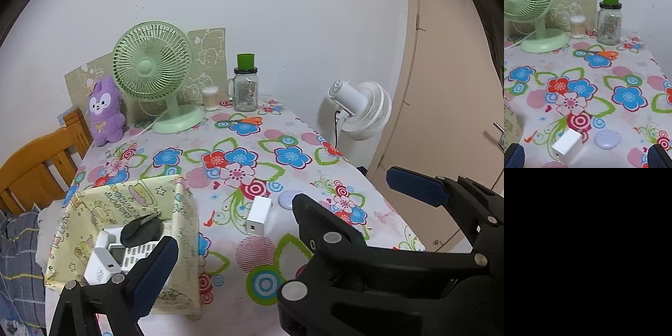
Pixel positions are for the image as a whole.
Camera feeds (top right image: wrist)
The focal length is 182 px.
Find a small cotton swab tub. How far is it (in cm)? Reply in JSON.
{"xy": [577, 27], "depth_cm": 61.7}
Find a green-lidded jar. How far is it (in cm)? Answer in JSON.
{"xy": [609, 19], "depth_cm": 53.8}
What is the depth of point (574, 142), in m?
0.272
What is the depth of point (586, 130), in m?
0.333
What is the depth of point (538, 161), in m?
0.284
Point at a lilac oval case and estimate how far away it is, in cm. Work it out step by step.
Pixel: (607, 138)
Edge pixels: (595, 135), (618, 143)
Apparent size = √((618 - 595)² + (143 - 135)²) = 24 px
Physical size ≈ 4.4 cm
Depth = focal length × physical size / apparent size = 182 × 4.4 / 24 = 33.4 cm
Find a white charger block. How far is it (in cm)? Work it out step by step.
Pixel: (567, 146)
Edge pixels: (558, 157), (579, 133)
Apparent size = √((579 - 558)² + (157 - 133)²) = 32 px
Physical size ≈ 5.0 cm
Depth = focal length × physical size / apparent size = 182 × 5.0 / 32 = 28.4 cm
